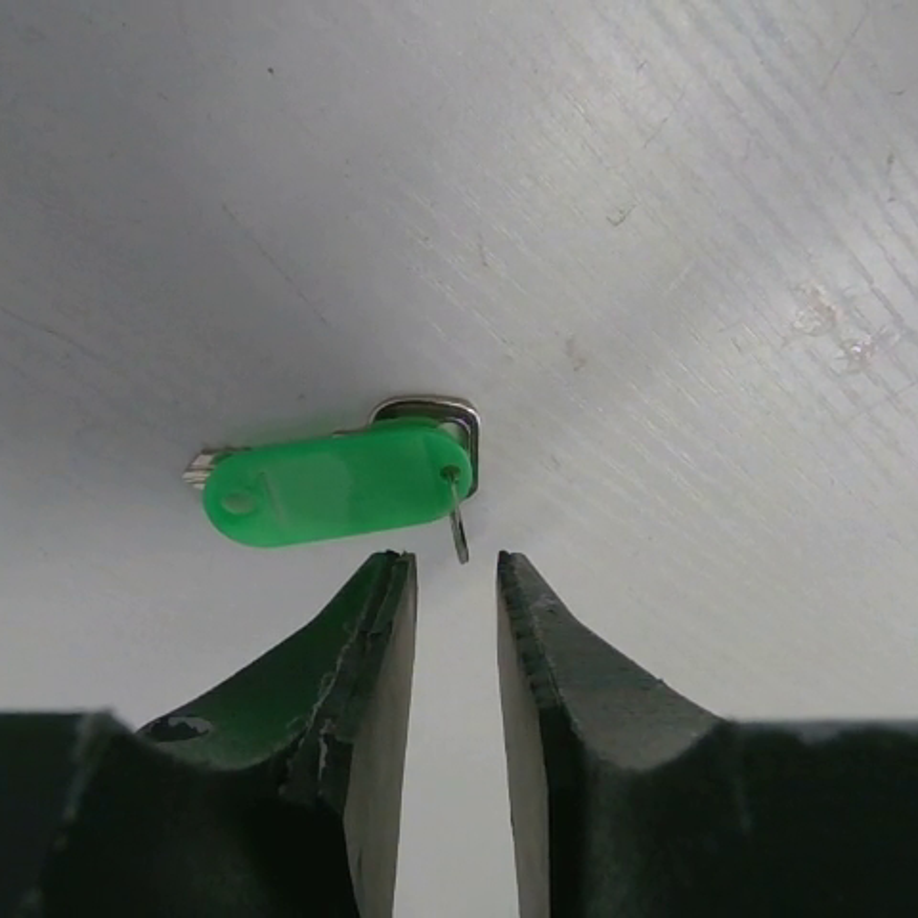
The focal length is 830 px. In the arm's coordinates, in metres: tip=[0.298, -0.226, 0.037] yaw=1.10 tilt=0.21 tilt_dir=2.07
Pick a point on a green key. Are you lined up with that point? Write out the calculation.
Green key: at (387, 477)
Spot straight below the gripper: (447, 524)
Gap right in the image ≈ -0.011 m
Gap up in the image ≈ 0.015 m
Image right, in the arm's axes = (cos(yaw), sin(yaw)) = (cos(1.10), sin(1.10)) = (0.454, 0.891)
Image up, in the arm's axes = (-sin(yaw), cos(yaw)) = (-0.891, 0.454)
Move = gap right * image right + gap up * image up = -0.011 * (0.454, 0.891) + 0.015 * (-0.891, 0.454) = (-0.018, -0.003) m
Goal = tip + move = (0.298, -0.226) + (-0.018, -0.003) = (0.280, -0.229) m
Length of the move = sqrt((-0.018)^2 + (-0.003)^2) = 0.018 m
Lined up (within 0.02 m)? 0.018 < 0.02, so yes
